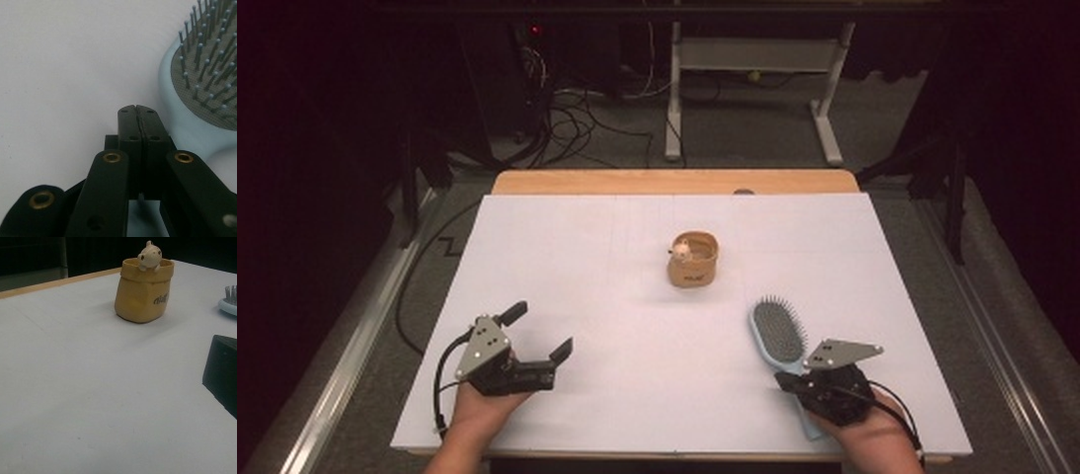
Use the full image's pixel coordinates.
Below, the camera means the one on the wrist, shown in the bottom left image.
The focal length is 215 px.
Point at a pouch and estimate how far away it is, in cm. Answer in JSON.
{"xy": [144, 289], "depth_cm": 28.8}
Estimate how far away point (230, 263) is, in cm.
114.8
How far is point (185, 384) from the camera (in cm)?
21.1
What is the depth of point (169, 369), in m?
0.230
